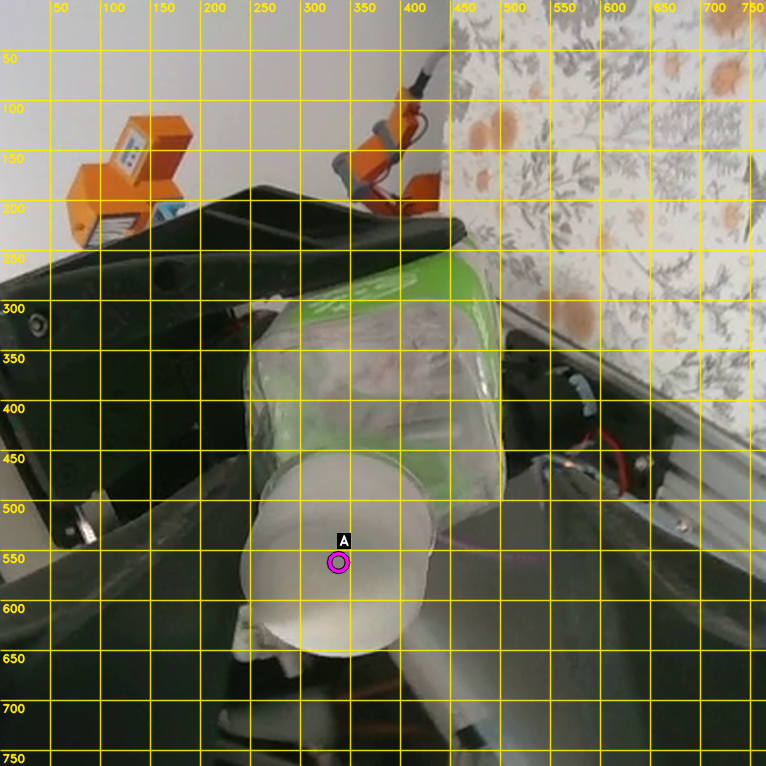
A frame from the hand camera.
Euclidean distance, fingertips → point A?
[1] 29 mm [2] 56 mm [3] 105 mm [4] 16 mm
[1]
